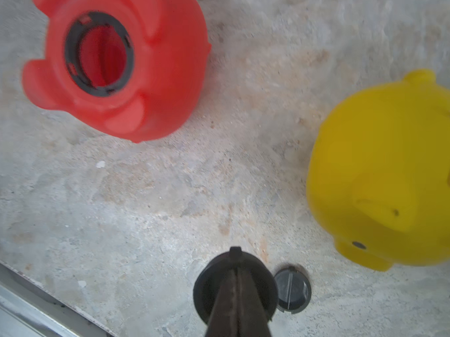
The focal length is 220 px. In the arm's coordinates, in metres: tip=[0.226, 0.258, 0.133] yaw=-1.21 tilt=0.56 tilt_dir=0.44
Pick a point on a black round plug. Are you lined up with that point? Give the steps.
Black round plug: pixel (203, 287)
Going straight down, the gripper lands at: (243, 219)
Error right in the image ≈ -0.013 m
Error up in the image ≈ -0.001 m
Image right, in the arm's axes = (cos(yaw), sin(yaw)) = (cos(-1.21), sin(-1.21)) = (0.353, -0.936)
Image up, in the arm's axes = (-sin(yaw), cos(yaw)) = (0.936, 0.353)
Move = error right * image right + error up * image up = -0.013 * (0.353, -0.936) + (-0.001) * (0.936, 0.353) = (-0.006, 0.012) m
Target = tip + move = (0.226, 0.258) + (-0.006, 0.012) = (0.220, 0.270) m
Length of the move = sqrt((-0.006)^2 + 0.012^2) = 0.013 m
Lined up (within 0.02 m)? 0.013 < 0.02, so yes
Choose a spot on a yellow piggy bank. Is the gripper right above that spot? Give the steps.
Yellow piggy bank: pixel (403, 173)
Going straight down, the gripper lands at: (243, 219)
Error right in the image ≈ 0.083 m
Error up in the image ≈ 0.041 m
Image right, in the arm's axes = (cos(yaw), sin(yaw)) = (cos(-1.21), sin(-1.21)) = (0.353, -0.936)
Image up, in the arm's axes = (-sin(yaw), cos(yaw)) = (0.936, 0.353)
Move = error right * image right + error up * image up = 0.083 * (0.353, -0.936) + 0.041 * (0.936, 0.353) = (0.068, -0.063) m
Target = tip + move = (0.226, 0.258) + (0.068, -0.063) = (0.294, 0.195) m
Length of the move = sqrt(0.068^2 + (-0.063)^2) = 0.093 m
Lined up (within 0.02 m)? 0.093 >= 0.02, so no
